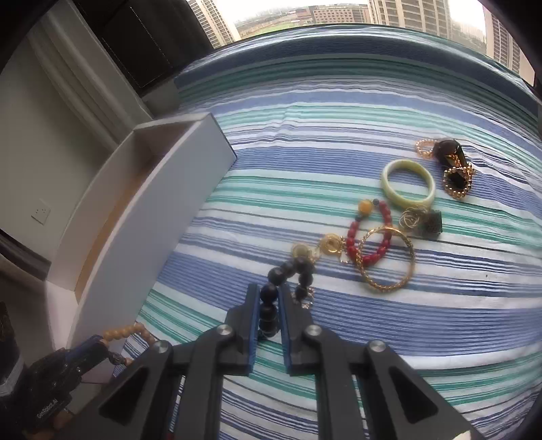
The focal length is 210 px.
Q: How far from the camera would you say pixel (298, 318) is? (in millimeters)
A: 85
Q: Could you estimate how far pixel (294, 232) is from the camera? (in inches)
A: 9.3
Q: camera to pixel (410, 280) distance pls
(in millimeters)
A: 168
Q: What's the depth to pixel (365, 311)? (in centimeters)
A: 17.1
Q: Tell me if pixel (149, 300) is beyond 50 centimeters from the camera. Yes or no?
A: no
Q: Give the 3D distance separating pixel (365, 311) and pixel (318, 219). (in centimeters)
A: 11.3
